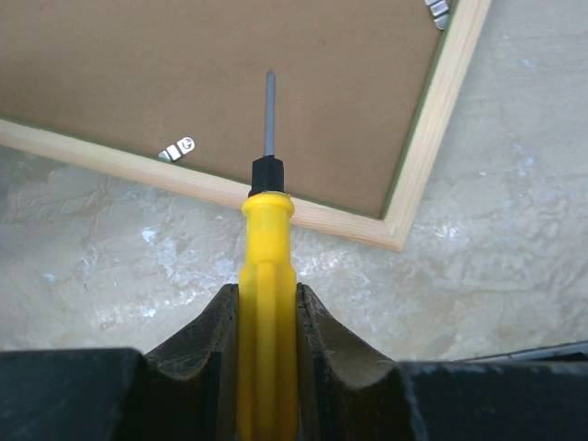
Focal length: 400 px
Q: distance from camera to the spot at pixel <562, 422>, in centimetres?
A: 3cm
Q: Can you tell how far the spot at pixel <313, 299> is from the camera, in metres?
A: 0.12m
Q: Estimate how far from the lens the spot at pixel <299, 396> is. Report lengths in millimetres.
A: 111mm
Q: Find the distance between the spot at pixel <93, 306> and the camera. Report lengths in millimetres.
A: 258mm
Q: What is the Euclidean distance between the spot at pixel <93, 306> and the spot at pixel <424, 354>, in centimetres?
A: 22cm
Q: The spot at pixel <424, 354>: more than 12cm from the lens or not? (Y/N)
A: Y
